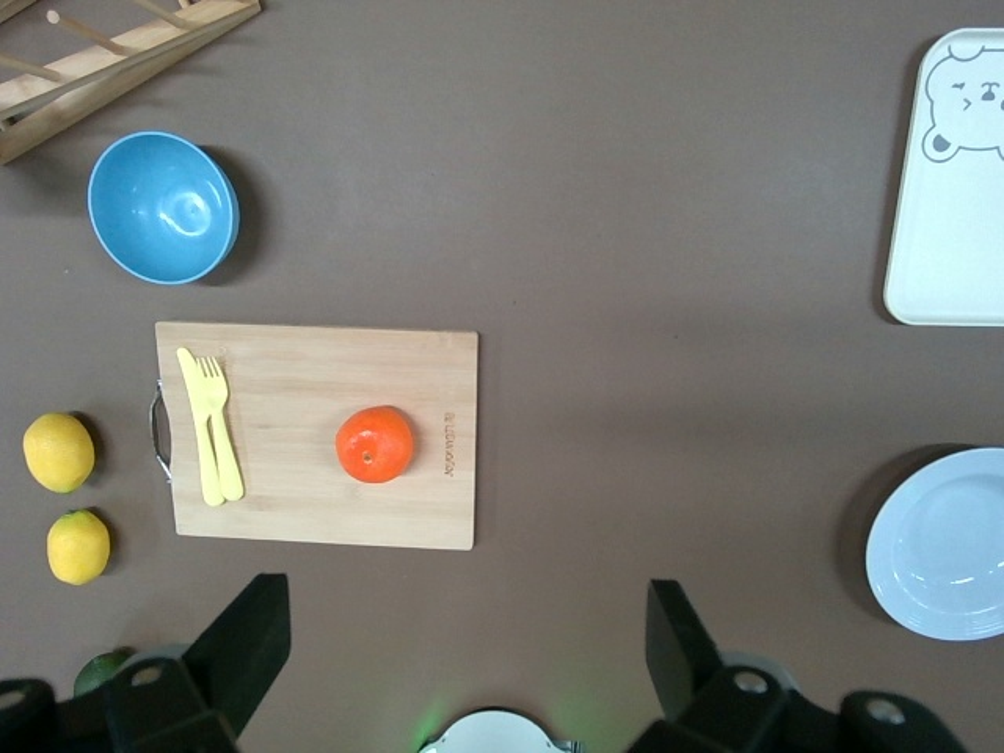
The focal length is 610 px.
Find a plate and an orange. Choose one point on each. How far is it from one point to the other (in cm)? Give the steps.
Plate: pixel (935, 540), depth ≈ 65.3 cm
Orange: pixel (374, 443), depth ≈ 57.8 cm
Gap across the image ≈ 60.2 cm
Depth gap = 65.3 - 57.8 = 7.5 cm
Straight-line distance = sqrt(gap across the image^2 + depth gap^2) = sqrt(60.2^2 + 7.5^2) = 60.7 cm
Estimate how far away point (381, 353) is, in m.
0.615
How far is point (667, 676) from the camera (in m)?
0.131
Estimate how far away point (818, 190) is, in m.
0.584
